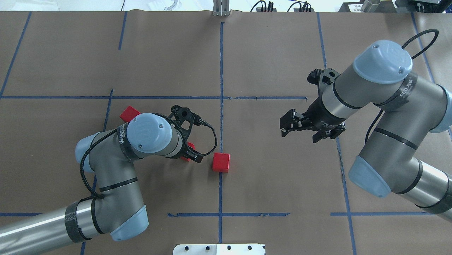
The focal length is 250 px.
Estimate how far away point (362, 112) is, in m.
0.885
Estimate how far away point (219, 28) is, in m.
1.011
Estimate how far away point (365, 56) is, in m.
0.407
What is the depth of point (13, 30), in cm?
98.7
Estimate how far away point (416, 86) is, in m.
0.405
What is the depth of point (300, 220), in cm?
75.5
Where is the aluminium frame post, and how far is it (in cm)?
(220, 7), 99.3 cm
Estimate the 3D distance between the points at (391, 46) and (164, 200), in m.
0.692
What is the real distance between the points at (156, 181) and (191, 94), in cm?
32.5
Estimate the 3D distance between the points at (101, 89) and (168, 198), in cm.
47.0
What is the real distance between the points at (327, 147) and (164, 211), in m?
0.568
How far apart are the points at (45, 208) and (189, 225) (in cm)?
44.7
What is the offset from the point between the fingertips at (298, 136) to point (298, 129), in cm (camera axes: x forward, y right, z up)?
-6.9, -1.8, 2.0
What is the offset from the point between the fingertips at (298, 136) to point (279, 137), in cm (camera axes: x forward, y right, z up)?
17.4, -1.4, -0.9
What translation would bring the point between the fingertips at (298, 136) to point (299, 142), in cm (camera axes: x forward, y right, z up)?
16.6, 5.3, -2.6
